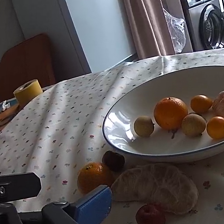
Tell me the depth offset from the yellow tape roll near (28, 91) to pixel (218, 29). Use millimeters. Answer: 1215 millimeters.
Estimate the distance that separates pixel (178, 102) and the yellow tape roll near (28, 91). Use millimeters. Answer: That's roughly 493 millimeters.
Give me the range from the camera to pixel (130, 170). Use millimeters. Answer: 254 millimeters.
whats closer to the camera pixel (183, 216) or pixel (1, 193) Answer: Pixel (1, 193), it seems.
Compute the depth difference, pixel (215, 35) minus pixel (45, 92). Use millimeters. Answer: Pixel (215, 35) is 1185 millimeters farther back.
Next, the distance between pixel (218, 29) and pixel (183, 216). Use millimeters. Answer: Roughly 2028 millimeters in a straight line.
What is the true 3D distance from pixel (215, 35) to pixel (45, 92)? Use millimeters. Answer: Approximately 1657 millimeters.
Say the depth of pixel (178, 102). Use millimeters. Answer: Somewhere near 298 millimeters.
